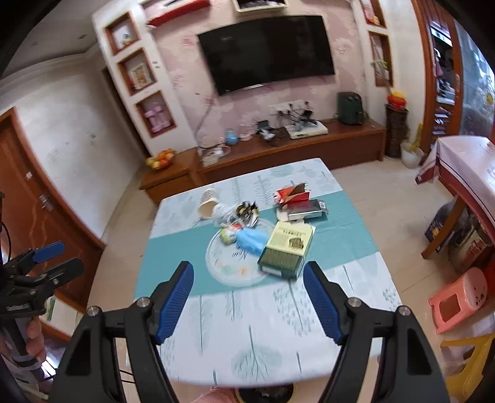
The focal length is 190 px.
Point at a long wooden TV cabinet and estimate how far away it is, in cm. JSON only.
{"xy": [278, 152], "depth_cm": 143.2}
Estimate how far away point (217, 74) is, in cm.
122.1
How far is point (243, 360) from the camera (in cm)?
28.5
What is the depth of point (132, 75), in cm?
107.7
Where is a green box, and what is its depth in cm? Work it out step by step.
Location: (286, 248)
Endpoints: (267, 241), (306, 255)
Size in the image = sqrt((306 - 267)**2 + (255 - 241)**2) = 41 px
Physical size ~ 9.4 cm
Depth = focal length * physical size / size in the image = 190 * 9.4 / 41 = 43.6 cm
